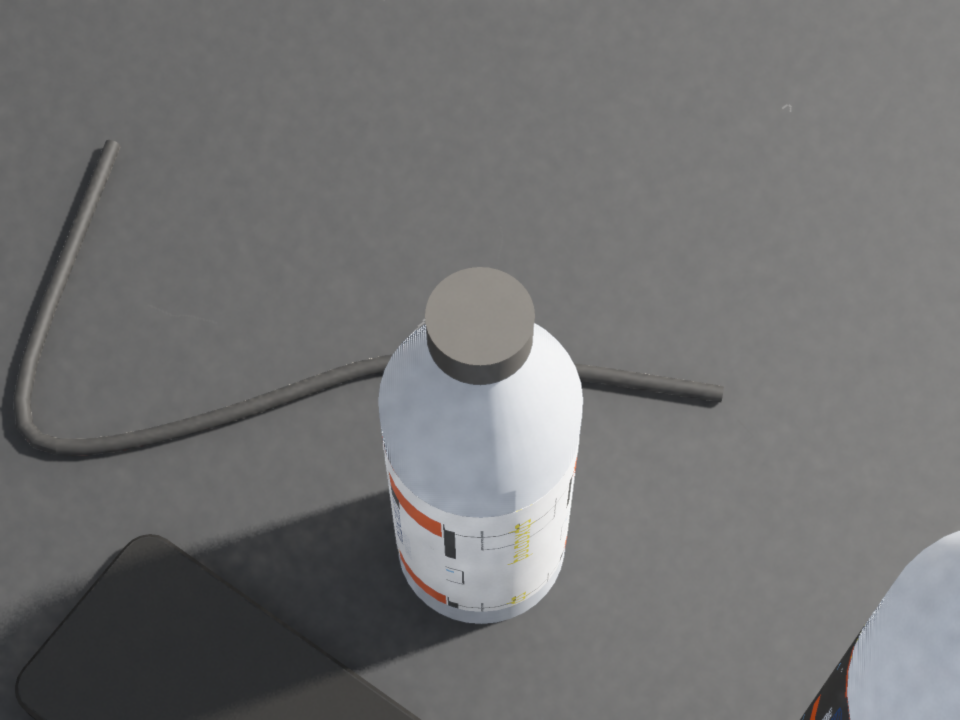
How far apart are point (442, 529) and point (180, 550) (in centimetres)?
13.3

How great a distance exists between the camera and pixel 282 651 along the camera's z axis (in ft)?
2.024

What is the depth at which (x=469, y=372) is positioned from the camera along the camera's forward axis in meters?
0.472

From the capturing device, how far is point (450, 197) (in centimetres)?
70.6

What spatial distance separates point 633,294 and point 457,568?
6.35 inches

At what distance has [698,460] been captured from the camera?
2.154 feet

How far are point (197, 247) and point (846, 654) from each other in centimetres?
32.6

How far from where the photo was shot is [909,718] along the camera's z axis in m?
0.421

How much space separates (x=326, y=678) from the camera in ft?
2.010

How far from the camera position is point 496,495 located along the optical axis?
1.682 feet

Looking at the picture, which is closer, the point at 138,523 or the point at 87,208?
the point at 138,523

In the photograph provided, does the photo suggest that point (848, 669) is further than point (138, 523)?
No

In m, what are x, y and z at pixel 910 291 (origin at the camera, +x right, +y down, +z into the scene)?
(0.170, -0.027, 0.687)

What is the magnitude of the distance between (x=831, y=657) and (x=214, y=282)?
278mm

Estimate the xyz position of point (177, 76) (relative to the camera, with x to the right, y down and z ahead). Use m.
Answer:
(-0.127, -0.119, 0.731)

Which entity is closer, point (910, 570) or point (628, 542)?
point (910, 570)

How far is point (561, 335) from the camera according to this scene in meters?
0.679
